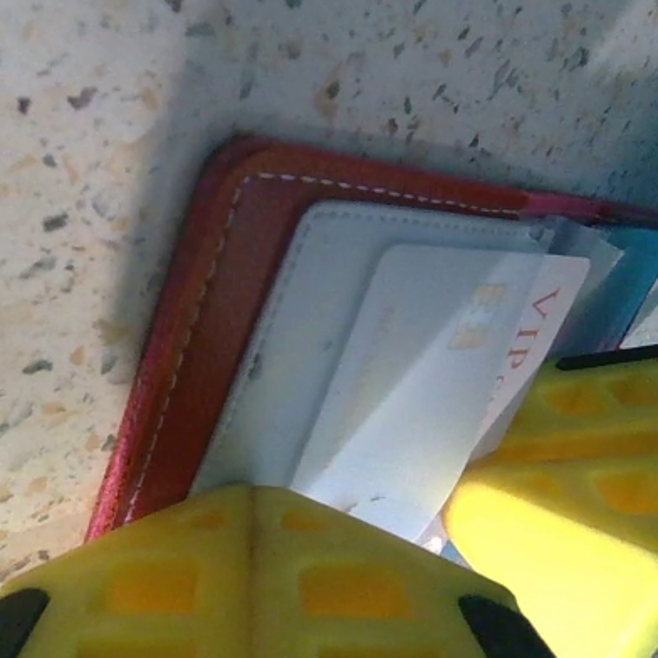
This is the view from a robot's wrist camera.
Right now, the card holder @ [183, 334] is 0.04 meters from the gripper tips.
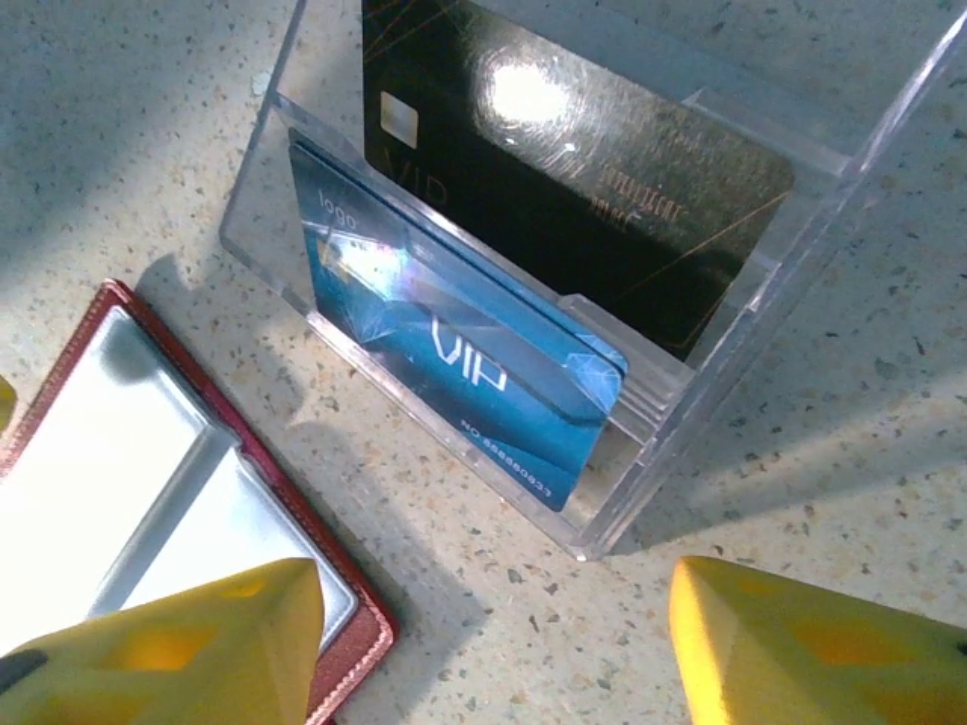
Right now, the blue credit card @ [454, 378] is 0.05 meters from the gripper tips.
